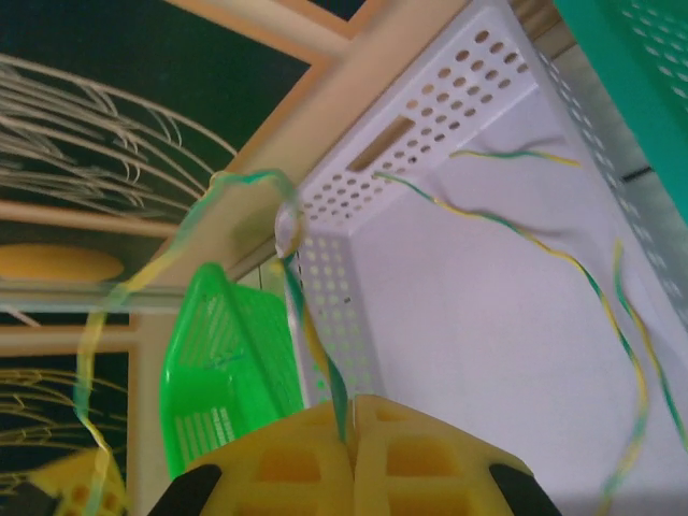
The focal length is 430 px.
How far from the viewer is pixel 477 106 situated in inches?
11.86

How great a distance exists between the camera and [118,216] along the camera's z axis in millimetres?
491

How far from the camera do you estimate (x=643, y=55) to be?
0.158 m

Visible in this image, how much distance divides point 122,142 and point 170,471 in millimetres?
397

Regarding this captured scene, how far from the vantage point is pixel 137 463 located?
67.4 cm

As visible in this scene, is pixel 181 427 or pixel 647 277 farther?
pixel 181 427

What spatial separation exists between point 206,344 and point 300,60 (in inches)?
16.05

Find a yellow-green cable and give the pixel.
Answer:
(312,332)

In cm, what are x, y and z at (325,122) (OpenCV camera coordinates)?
(-1.7, -12.6, 38.0)

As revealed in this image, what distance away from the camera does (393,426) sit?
75 millimetres

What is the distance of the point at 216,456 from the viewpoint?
67 mm

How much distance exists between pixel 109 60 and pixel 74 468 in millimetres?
263

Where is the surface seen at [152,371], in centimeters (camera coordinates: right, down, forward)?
(-33.3, 18.9, 73.3)

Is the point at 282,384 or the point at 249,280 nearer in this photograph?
the point at 282,384

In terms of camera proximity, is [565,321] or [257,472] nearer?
[257,472]

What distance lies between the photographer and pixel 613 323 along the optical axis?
0.240 m

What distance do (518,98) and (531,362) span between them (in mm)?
181

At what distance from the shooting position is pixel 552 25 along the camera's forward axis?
28.6 centimetres

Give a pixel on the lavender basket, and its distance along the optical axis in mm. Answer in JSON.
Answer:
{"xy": [431, 117], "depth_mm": 305}
